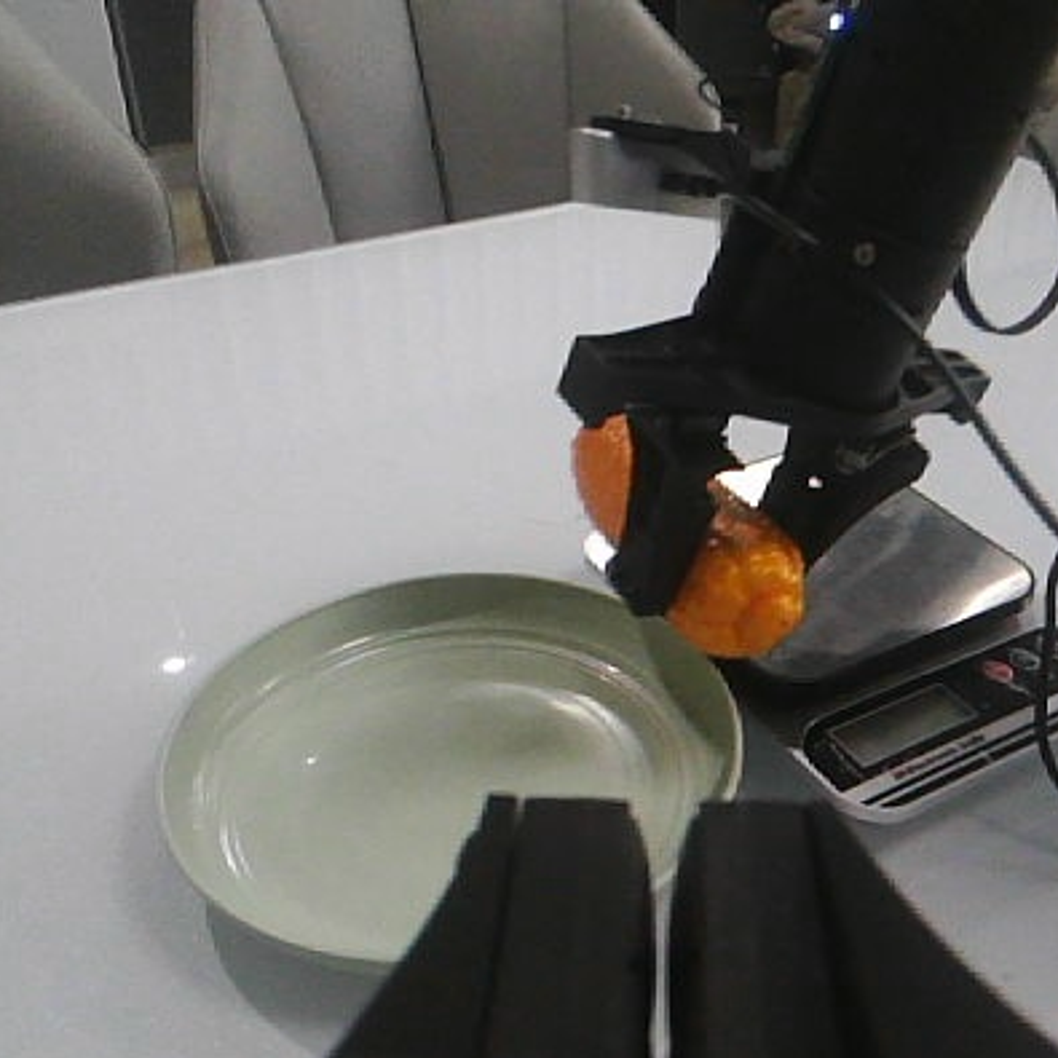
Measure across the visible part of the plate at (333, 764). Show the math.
Actual size ≈ 19.3 cm
Opposite edges: (167, 838), (719, 677)
Size in pixels = √((719 - 167)² + (838 - 677)²) = 575 px
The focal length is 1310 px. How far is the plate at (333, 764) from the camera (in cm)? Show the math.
Depth = focal length · actual size / size in pixels = 1310 · 19.3 / 575 = 44.0 cm
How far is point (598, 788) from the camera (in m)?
0.462
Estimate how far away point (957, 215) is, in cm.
35.8
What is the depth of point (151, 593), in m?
0.570
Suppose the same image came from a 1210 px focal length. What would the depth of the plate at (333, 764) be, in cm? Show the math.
Depth = focal length · actual size / size in pixels = 1210 · 19.3 / 575 = 40.6 cm
